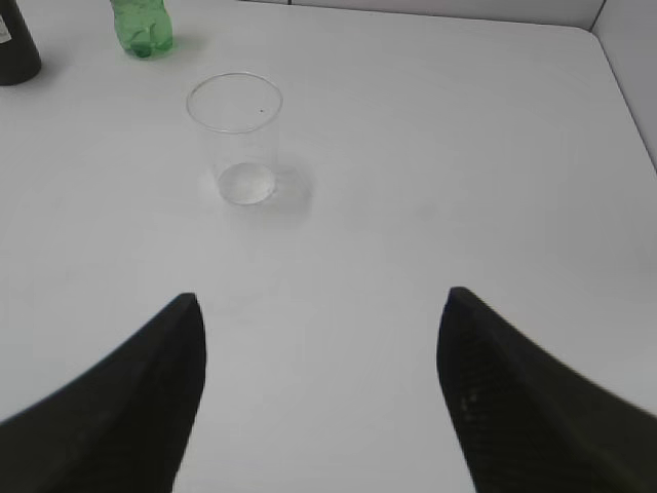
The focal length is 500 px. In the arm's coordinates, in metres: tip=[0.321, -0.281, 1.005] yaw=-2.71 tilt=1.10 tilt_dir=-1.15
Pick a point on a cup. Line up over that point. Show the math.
Cup: pixel (233, 108)
Spot straight below the gripper: below the image
Offset right in the image ≈ -0.071 m
Offset up in the image ≈ 0.299 m
Image right, in the arm's axes = (cos(yaw), sin(yaw)) = (cos(-2.71), sin(-2.71)) = (-0.908, -0.418)
Image up, in the arm's axes = (-sin(yaw), cos(yaw)) = (0.418, -0.908)
Move = offset right * image right + offset up * image up = -0.071 * (-0.908, -0.418) + 0.299 * (0.418, -0.908) = (0.189, -0.242) m
Goal = tip + move = (0.321, -0.281) + (0.189, -0.242) = (0.510, -0.523) m
Distance to move = sqrt(0.189^2 + (-0.242)^2) = 0.307 m
Lined up before moving (within 0.02 m)? 0.307 >= 0.02, so no
